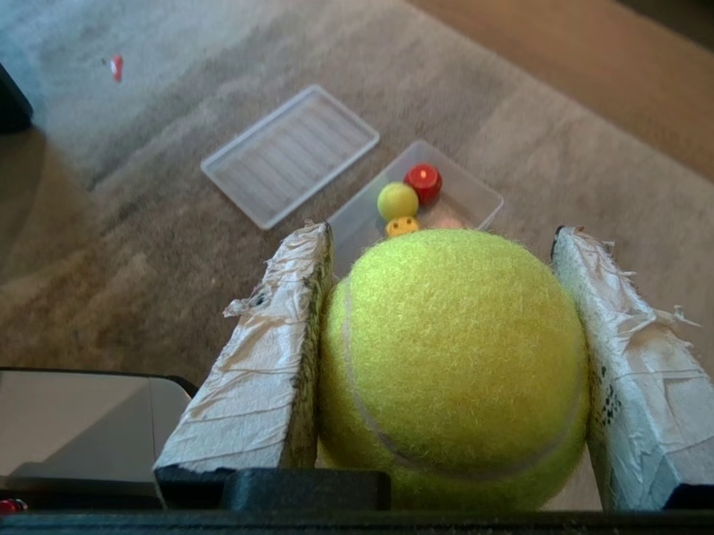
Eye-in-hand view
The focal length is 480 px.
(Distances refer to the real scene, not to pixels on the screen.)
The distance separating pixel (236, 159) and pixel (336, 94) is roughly 0.230 meters.
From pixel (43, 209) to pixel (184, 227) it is 0.249 meters.
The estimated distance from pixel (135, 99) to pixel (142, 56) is 0.113 meters.
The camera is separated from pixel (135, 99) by 0.953 meters.
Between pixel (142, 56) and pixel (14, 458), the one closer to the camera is pixel (14, 458).
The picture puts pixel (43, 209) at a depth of 0.861 meters.
